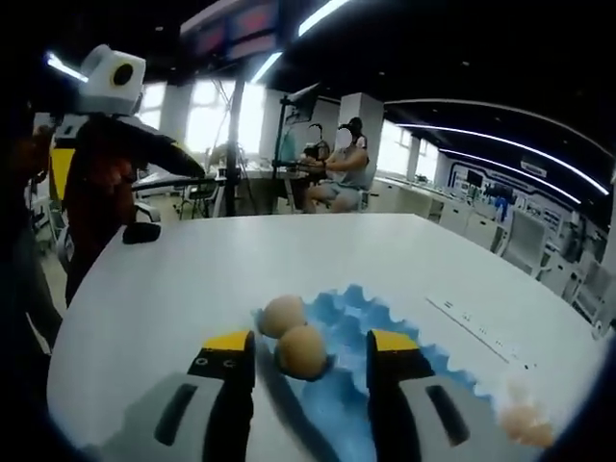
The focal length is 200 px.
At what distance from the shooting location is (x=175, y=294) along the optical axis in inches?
8.89

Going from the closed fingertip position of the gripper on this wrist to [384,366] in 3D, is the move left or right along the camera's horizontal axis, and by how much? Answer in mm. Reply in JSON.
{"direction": "right", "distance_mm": 19}

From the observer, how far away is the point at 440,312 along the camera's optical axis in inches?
10.35

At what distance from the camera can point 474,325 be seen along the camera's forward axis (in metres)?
0.227

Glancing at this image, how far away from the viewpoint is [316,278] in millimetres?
323

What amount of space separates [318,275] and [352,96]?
4659mm

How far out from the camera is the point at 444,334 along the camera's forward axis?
21.7 cm

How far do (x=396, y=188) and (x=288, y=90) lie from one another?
3483mm

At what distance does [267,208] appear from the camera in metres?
2.144

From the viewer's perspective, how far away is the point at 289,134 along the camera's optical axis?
5.053 feet

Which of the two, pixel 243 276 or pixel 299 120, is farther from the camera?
pixel 299 120

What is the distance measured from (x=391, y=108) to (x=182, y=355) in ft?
17.847

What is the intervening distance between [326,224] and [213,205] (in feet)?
5.858

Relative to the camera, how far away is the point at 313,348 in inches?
5.47

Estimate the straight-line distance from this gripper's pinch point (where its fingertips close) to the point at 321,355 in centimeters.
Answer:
3.8

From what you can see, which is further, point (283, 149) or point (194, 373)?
point (283, 149)

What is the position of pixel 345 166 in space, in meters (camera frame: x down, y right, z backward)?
(-0.740, 0.355, -1.979)

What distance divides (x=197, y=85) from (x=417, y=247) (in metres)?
4.913

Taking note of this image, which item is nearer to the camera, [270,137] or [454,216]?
[454,216]

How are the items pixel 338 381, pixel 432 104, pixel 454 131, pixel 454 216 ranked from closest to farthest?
1. pixel 338 381
2. pixel 454 216
3. pixel 432 104
4. pixel 454 131

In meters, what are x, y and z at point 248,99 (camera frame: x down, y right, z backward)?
(-3.053, -1.367, -3.561)

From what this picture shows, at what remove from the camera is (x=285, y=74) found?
3.176 metres

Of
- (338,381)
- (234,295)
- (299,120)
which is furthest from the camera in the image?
(299,120)

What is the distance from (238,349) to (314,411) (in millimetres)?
82

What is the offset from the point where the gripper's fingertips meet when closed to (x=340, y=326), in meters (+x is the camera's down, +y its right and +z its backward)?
(0.038, 0.020, -0.069)

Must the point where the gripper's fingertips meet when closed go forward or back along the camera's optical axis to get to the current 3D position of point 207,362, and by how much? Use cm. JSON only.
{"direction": "back", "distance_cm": 5.5}

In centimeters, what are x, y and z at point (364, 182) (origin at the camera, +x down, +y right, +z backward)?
(-62.0, 60.1, -215.5)
